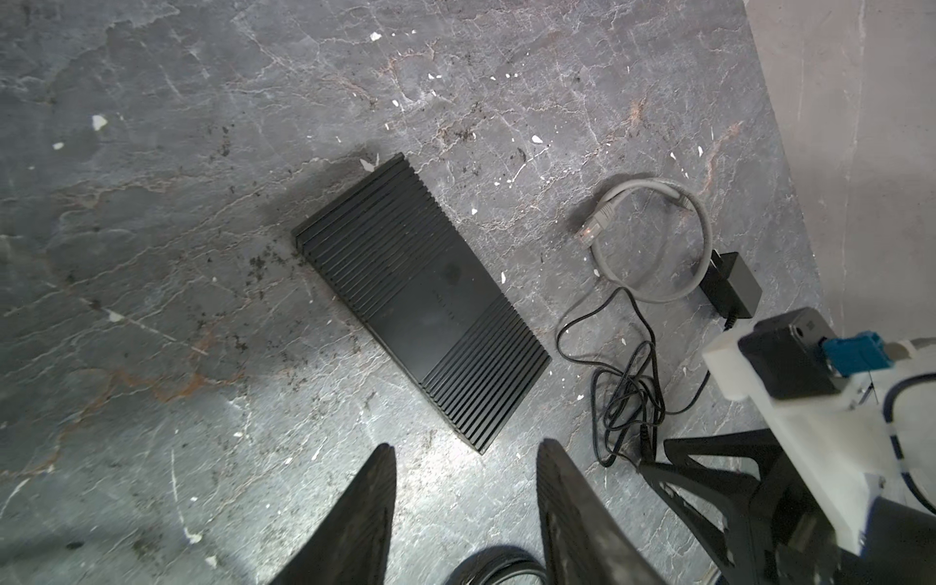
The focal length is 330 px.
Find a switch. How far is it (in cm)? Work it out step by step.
Location: (420, 303)
Endpoints: (343, 193), (509, 417)
Size in the image = √((509 − 343)² + (417 − 193)²) = 279 px
Actual size ≈ 13.7 cm
Distance = focal length × actual size / size in the image = 330 × 13.7 / 279 = 16.2 cm
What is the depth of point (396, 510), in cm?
17.6
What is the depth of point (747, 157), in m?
0.371
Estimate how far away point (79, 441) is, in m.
0.129
